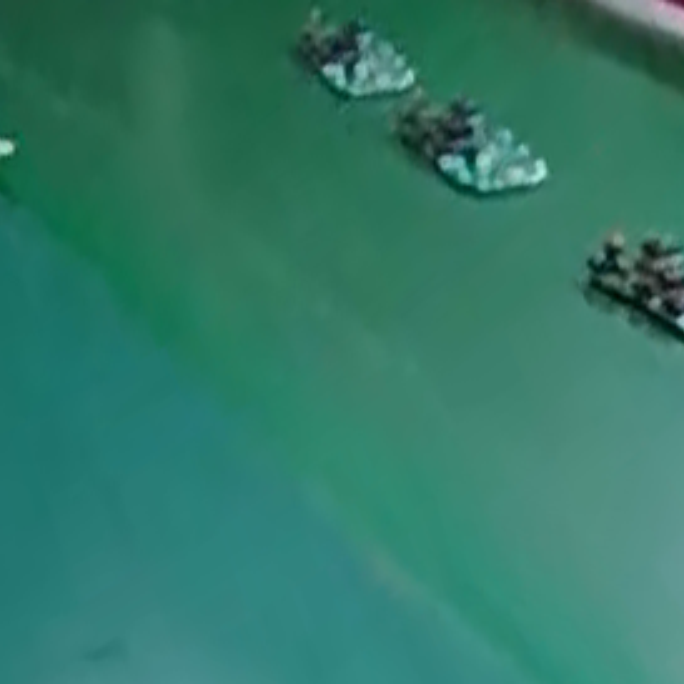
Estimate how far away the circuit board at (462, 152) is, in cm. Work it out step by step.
Edges: (408, 101), (527, 190)
Actual size ≈ 7.1 cm
Size in pixels = √((527 − 408)² + (190 − 101)²) = 149 px
Focal length ≈ 1730 px
Depth = focal length × actual size ÷ size in pixels = 1730 × 7.1 ÷ 149 = 82.4 cm
